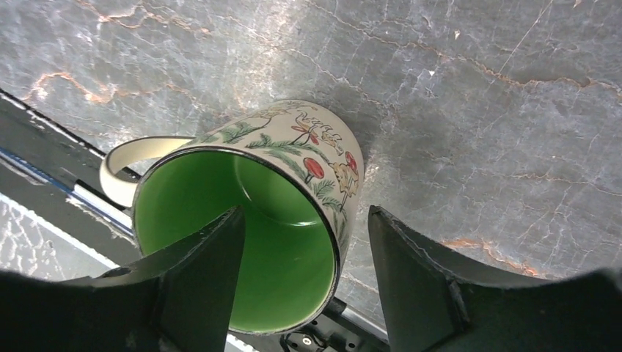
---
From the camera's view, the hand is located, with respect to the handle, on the right.
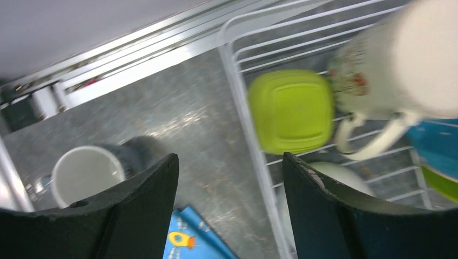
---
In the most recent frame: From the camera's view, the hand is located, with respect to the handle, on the left.
